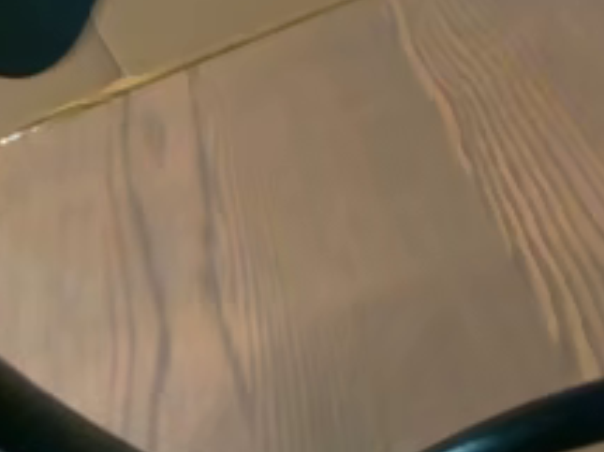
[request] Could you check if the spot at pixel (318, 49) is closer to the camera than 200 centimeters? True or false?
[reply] true
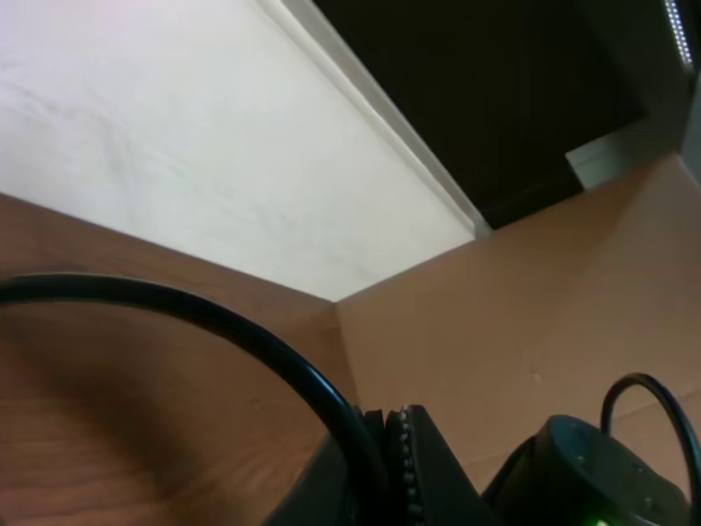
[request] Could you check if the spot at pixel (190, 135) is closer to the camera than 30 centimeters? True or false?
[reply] false
